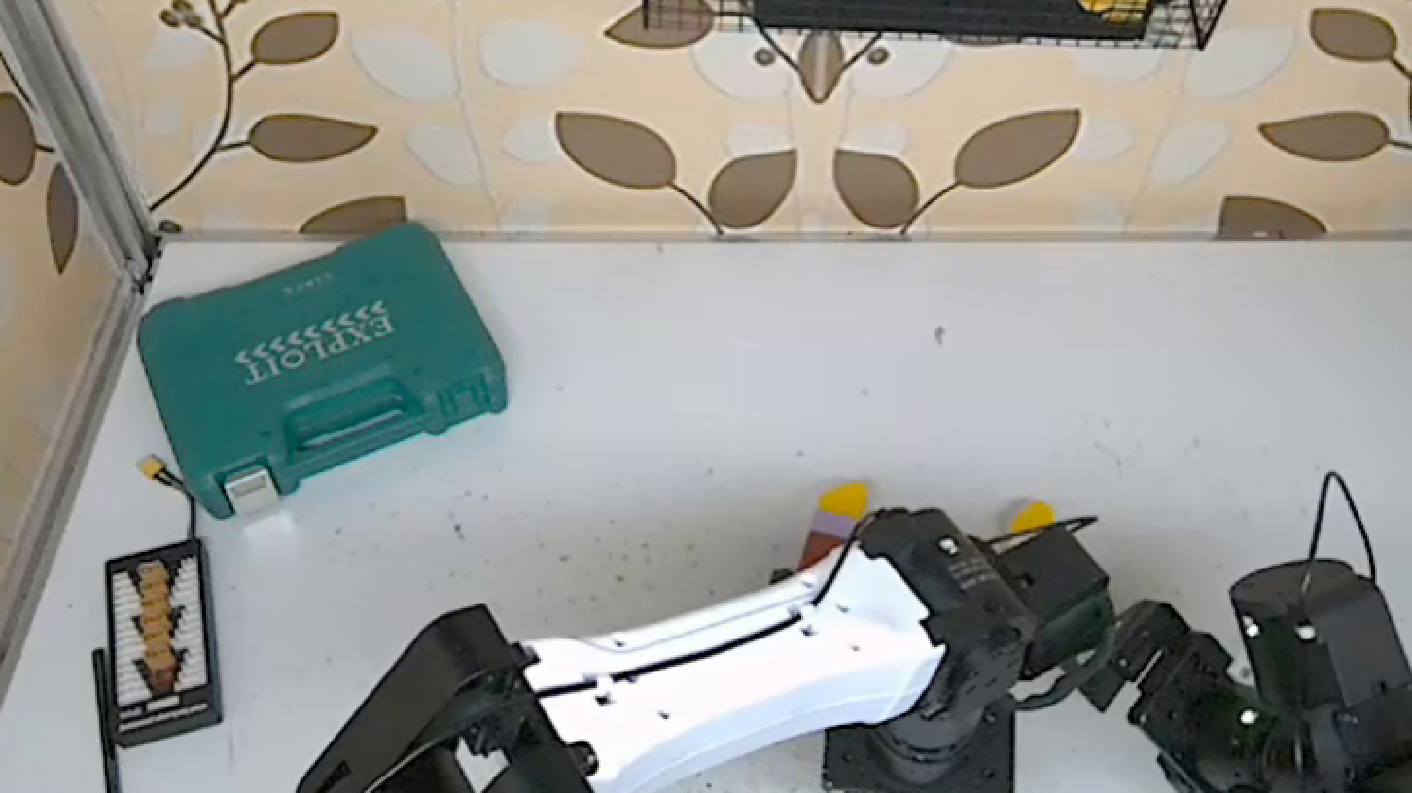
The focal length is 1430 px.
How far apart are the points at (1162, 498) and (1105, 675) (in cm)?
33.1
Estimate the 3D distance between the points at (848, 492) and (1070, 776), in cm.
24.9
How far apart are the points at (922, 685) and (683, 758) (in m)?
0.119
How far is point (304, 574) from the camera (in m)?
1.039
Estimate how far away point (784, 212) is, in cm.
124.3
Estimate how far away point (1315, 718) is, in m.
0.658
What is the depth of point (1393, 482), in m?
1.070
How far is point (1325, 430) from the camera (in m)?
1.100
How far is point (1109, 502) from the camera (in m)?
1.063
